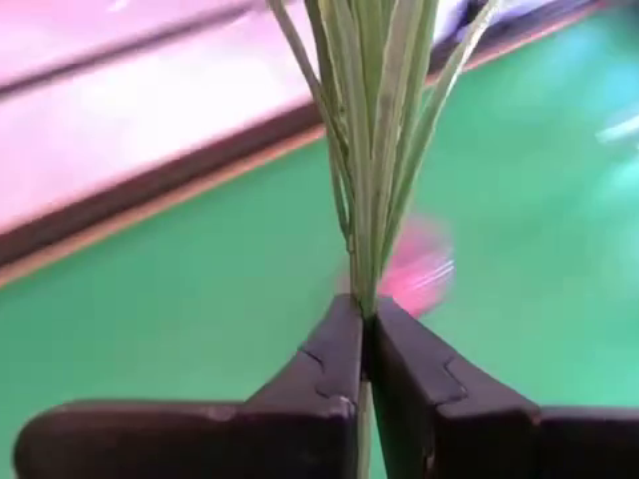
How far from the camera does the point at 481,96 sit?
42.2 cm

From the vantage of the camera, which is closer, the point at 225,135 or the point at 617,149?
the point at 225,135

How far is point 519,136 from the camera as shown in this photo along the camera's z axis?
0.403 metres

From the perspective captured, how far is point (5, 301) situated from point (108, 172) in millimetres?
114

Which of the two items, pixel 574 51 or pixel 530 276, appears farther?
pixel 574 51

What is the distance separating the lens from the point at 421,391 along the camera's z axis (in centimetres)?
6.1

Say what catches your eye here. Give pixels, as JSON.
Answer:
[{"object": "pink vase", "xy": [416, 266]}]

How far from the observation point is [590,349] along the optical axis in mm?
307

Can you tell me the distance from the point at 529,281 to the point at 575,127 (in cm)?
18.9

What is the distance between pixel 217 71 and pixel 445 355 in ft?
1.238

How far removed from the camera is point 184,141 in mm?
344

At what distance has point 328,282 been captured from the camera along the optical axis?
306 millimetres

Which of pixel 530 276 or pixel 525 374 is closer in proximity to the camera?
pixel 525 374

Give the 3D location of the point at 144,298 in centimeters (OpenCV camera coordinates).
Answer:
(-11.6, 3.9, 28.3)

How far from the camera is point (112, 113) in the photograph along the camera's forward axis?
0.355 metres

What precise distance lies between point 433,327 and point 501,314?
54 mm

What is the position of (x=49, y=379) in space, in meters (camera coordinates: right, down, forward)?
(-0.161, 0.084, 0.251)

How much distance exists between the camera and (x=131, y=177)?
1.009 feet
